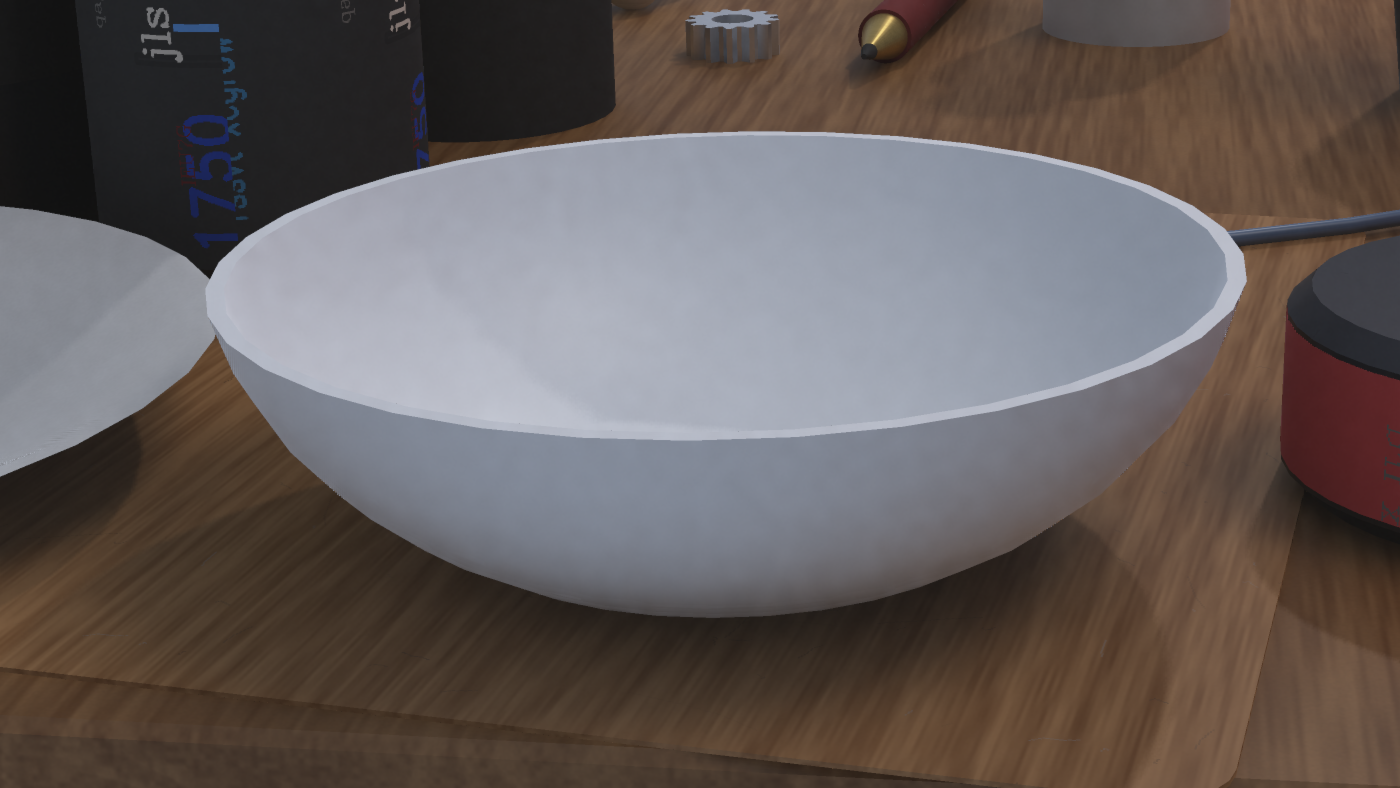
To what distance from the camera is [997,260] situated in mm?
498

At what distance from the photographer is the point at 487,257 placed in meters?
0.51

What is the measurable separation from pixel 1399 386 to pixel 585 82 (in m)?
0.34

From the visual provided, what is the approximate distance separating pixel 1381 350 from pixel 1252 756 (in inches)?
3.47

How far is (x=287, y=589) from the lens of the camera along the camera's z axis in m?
0.44

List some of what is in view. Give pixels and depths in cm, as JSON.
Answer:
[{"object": "gear", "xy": [732, 36], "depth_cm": 79.4}]

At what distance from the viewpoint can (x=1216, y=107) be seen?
2.394 ft

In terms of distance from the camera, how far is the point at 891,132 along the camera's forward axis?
71.4cm

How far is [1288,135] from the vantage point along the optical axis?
0.70 metres

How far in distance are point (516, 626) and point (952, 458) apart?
0.09 m

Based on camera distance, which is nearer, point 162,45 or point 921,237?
point 921,237

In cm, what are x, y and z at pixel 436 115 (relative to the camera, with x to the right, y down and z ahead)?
(-7.1, -7.5, 71.6)

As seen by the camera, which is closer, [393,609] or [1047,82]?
[393,609]

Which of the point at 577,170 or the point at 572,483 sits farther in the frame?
the point at 577,170

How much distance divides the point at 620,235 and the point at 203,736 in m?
0.16

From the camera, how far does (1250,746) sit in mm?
378

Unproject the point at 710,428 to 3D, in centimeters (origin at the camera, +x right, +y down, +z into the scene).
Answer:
(0.2, 0.6, 49.1)

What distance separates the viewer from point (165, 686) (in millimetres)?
405
